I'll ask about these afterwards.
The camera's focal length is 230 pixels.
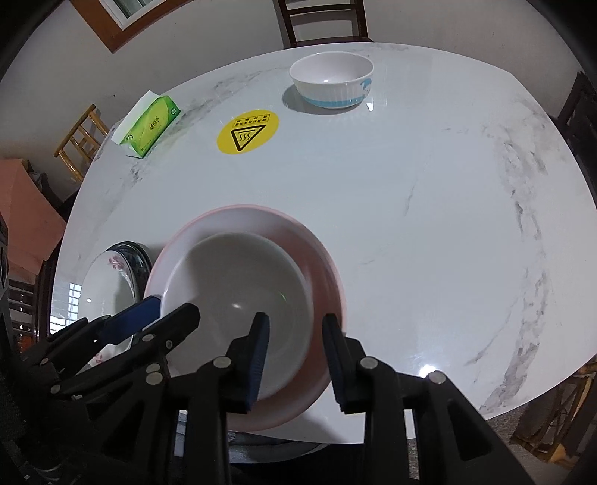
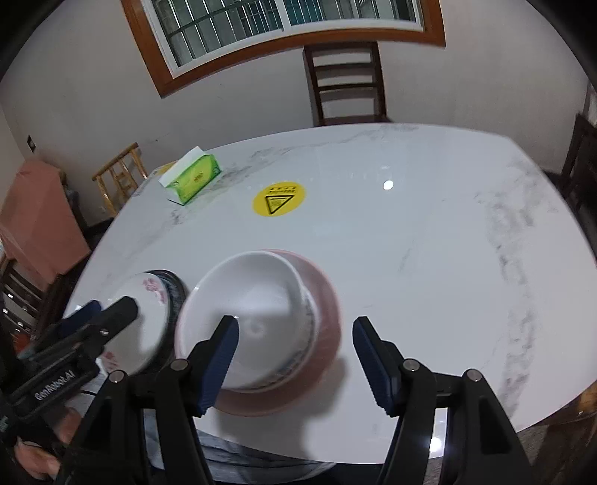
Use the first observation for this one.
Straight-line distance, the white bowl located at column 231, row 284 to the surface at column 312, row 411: 13 cm.
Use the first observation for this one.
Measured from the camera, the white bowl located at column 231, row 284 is 16 cm away.
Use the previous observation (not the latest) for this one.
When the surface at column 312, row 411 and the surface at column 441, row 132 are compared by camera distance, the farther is the surface at column 441, row 132.
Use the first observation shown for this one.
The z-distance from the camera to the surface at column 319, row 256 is 13 cm.
